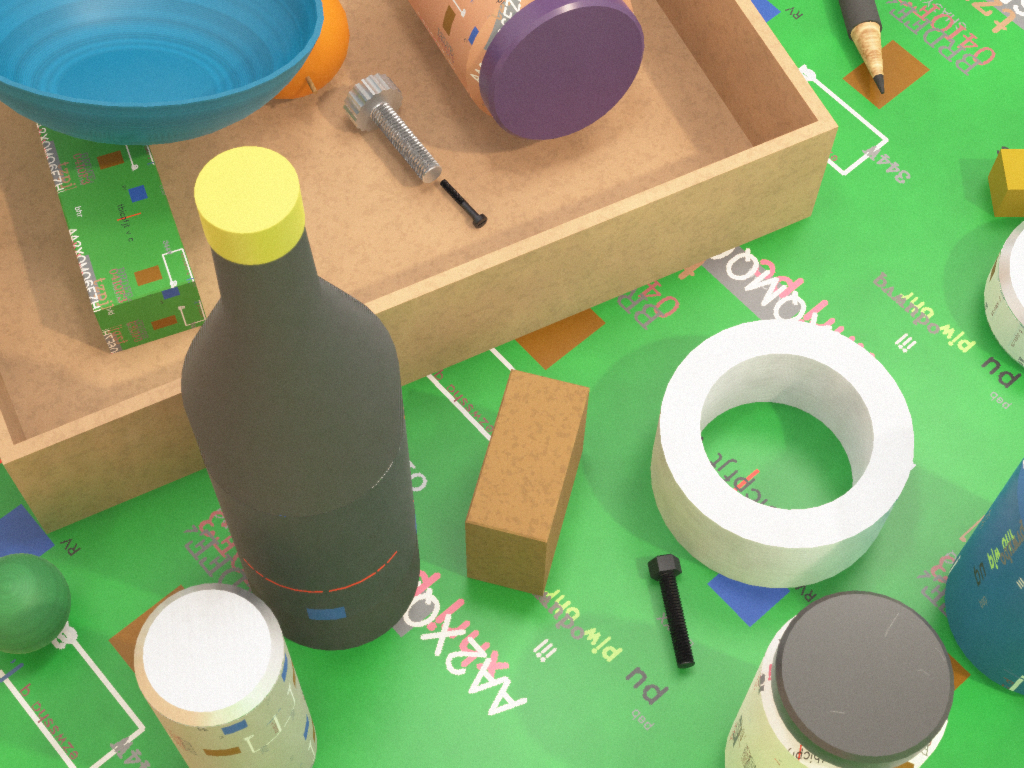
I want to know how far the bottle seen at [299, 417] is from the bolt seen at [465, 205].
29.9 cm
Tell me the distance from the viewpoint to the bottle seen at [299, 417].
54.5 cm
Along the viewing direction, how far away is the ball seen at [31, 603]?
69.3 cm
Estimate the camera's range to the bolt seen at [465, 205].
82.3 cm
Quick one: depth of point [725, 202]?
77.8 cm
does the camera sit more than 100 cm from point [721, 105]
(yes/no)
No
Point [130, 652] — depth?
72.4 cm
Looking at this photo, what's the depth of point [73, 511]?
74.3 cm
